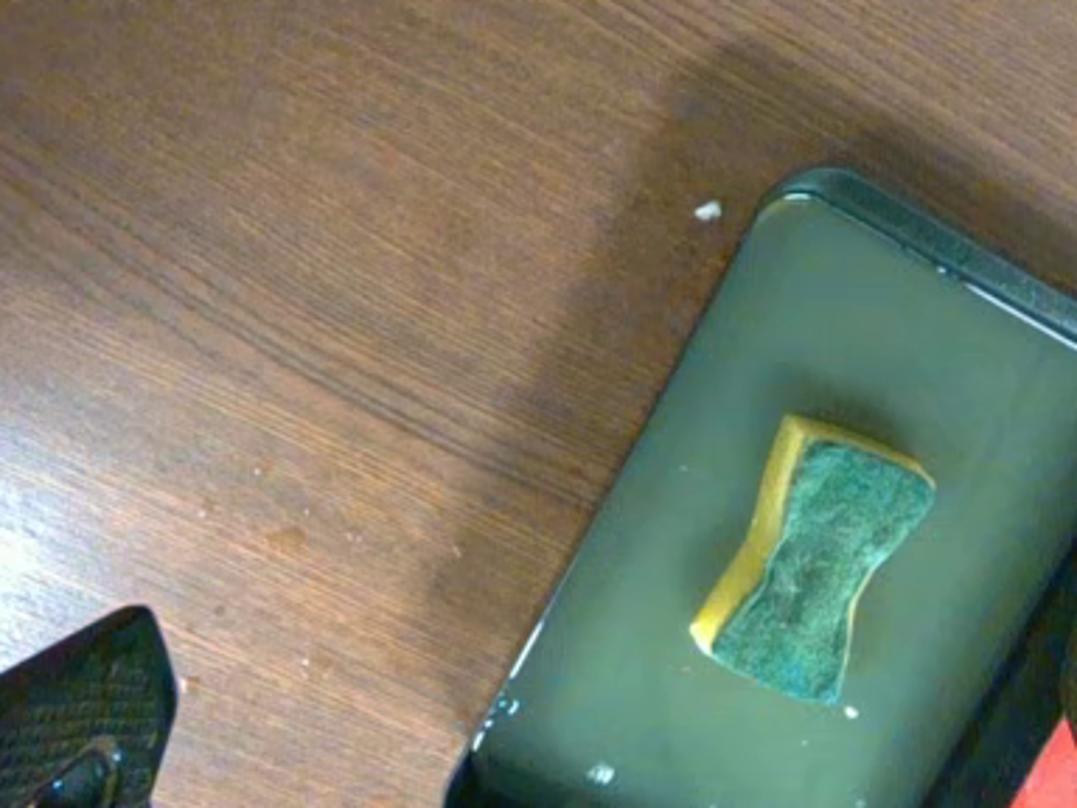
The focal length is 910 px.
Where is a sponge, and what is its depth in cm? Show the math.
Pixel: (842, 506)
Endpoints: (758, 679), (866, 442)
Size in pixels = √((866 − 758)² + (679 − 442)²) = 260 px
True size ≈ 9.5 cm
Depth = focal length × true size ÷ size in pixels = 910 × 9.5 ÷ 260 = 33.2 cm
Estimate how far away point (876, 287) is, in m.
0.343
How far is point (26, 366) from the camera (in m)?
0.326
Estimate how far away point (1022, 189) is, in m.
0.346
